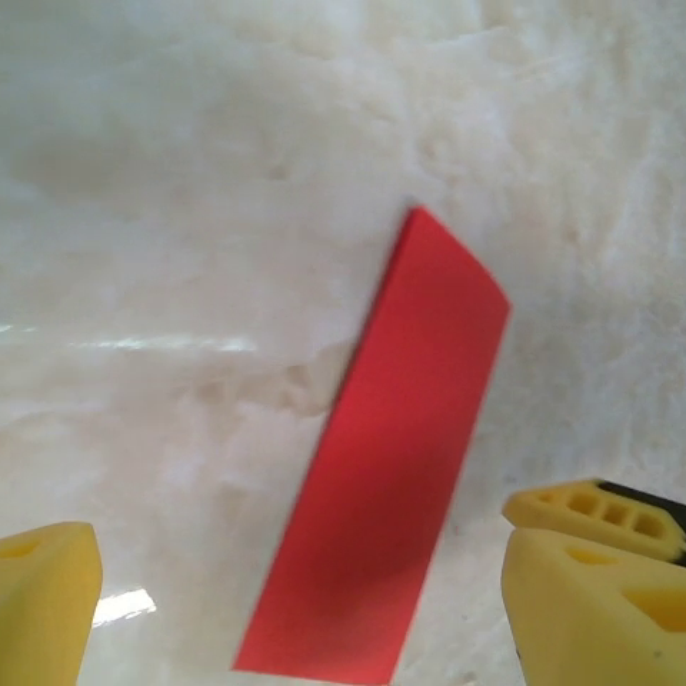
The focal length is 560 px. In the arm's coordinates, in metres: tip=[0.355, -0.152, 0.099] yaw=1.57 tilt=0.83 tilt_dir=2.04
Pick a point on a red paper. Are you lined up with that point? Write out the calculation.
Red paper: at (333, 610)
Where the gripper would land, going straight down: (87, 447)
Gap right in the picture ≈ 0.097 m
Gap up in the picture ≈ -0.088 m
Picture right, in the arm's axes = (cos(yaw), sin(yaw)) = (cos(1.57), sin(1.57)) = (0.001, 1.000)
Picture up, in the arm's axes = (-sin(yaw), cos(yaw)) = (-1.000, 0.001)
Move = gap right × picture right + gap up × picture up = 0.097 × (0.001, 1.000) + (-0.088) × (-1.000, 0.001) = (0.088, 0.097) m
Goal = tip + move = (0.355, -0.152) + (0.088, 0.097) = (0.443, -0.055) m
Distance to move = √(0.088² + 0.097²) = 0.131 m
Lined up (within 0.02 m)? 0.131 ≥ 0.02, so no
